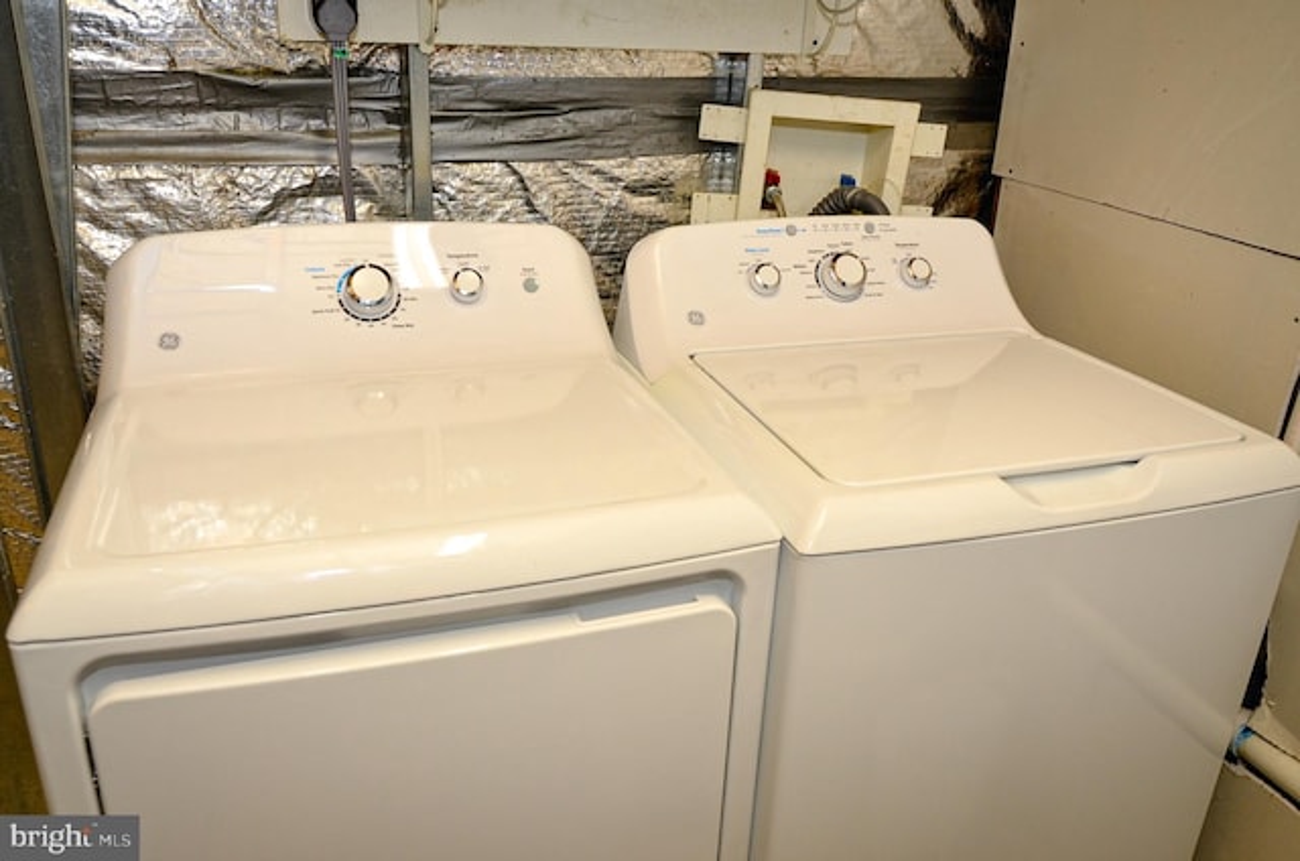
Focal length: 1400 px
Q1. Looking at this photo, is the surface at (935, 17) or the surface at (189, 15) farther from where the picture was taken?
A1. the surface at (935, 17)

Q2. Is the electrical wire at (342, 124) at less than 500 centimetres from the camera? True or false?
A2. true

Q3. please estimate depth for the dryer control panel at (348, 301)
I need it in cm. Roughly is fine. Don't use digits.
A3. one hundred ninety centimetres

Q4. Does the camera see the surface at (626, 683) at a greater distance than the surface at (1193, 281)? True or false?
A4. false

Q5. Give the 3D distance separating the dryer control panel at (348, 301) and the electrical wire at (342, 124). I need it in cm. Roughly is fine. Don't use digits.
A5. thirty-three centimetres

